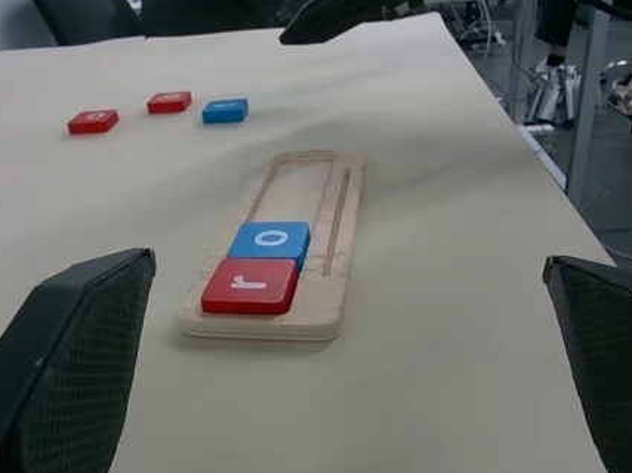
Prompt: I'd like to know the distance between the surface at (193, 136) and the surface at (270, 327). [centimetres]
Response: 21.9 centimetres

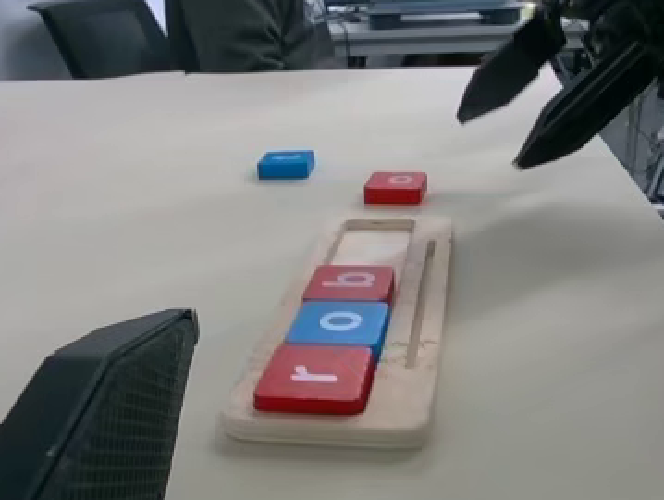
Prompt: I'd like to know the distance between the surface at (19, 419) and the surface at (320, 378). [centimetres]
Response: 13.7 centimetres

